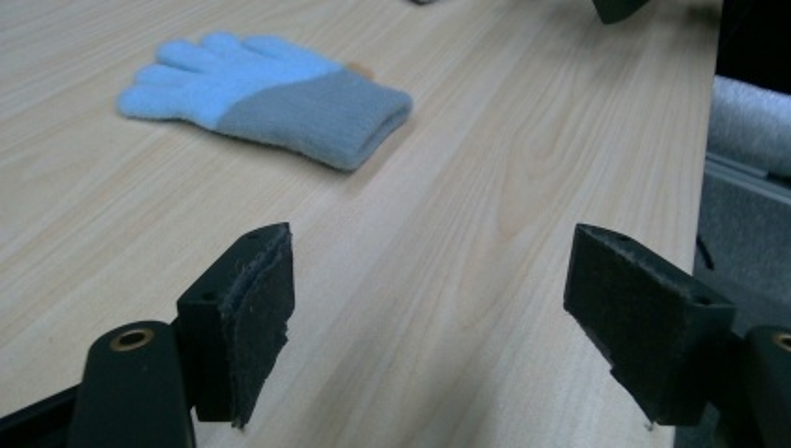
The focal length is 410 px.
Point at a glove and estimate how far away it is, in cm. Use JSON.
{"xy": [254, 88], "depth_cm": 18.8}
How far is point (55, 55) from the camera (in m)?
0.217
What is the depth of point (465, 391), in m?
0.123
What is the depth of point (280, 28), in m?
0.245
